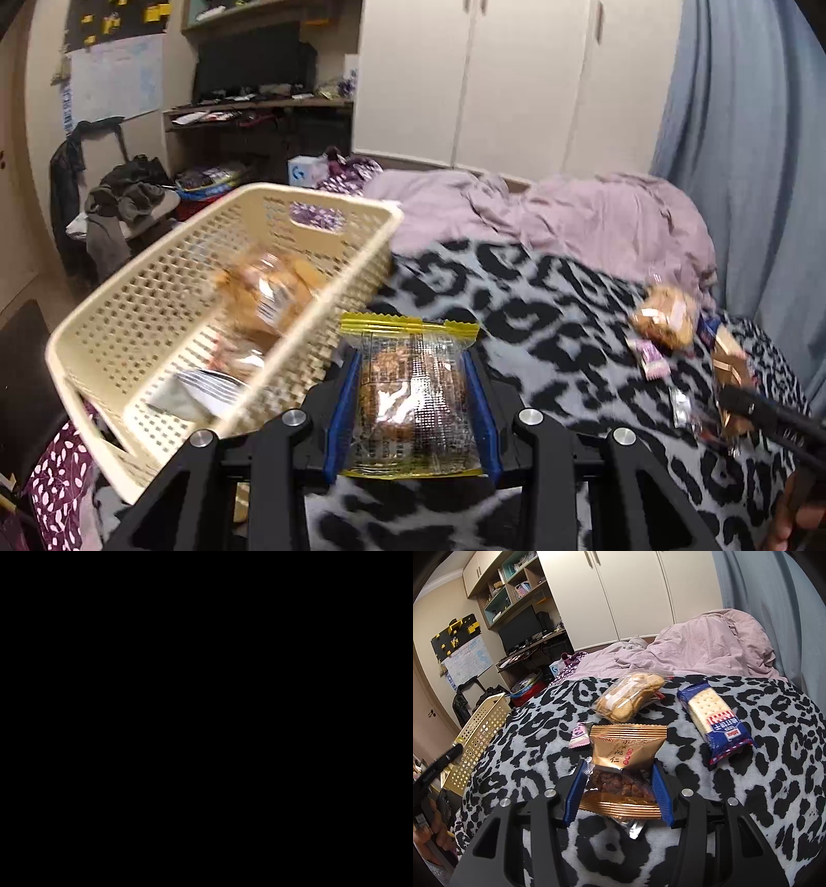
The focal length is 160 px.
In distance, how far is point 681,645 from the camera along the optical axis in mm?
642

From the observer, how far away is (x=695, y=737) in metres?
0.16

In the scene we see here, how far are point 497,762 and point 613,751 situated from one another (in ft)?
0.79

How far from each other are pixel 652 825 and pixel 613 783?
0.05 m

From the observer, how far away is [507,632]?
1498 mm

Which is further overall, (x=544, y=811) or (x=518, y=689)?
(x=518, y=689)

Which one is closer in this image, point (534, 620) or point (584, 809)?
point (584, 809)

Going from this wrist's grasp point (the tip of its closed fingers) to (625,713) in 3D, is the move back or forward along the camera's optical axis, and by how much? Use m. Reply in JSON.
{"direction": "forward", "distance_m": 0.056}

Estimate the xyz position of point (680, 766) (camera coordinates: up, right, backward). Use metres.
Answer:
(-0.044, 0.060, -0.142)

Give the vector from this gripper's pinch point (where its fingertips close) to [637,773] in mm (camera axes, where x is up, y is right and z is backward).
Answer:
(-1, 12, 20)

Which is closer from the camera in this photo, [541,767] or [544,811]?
[544,811]

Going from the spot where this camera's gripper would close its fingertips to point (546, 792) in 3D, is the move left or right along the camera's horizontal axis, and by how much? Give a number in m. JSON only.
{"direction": "left", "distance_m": 0.041}

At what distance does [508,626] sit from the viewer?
1.42 metres

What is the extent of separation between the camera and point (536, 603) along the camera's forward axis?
4.283 feet

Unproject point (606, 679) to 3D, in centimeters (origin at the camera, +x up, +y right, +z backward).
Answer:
(8.3, -2.5, -30.5)

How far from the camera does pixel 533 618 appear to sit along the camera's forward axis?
130.5 centimetres

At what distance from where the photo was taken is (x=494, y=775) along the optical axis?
0.19 metres

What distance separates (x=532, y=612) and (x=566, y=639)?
0.63 metres

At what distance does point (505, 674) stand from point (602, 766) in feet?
8.56

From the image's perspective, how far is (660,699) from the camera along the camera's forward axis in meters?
0.22

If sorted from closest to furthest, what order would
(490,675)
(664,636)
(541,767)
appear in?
(541,767) → (664,636) → (490,675)

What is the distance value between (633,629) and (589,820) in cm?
124.5

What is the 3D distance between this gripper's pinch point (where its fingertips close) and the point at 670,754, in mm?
59

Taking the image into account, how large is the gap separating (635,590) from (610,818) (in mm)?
1241

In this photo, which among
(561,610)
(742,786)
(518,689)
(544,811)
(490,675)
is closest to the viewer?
(544,811)

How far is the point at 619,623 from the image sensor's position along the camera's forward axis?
1057mm

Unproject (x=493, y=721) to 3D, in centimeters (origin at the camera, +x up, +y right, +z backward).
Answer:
(0.1, -29.2, -28.3)
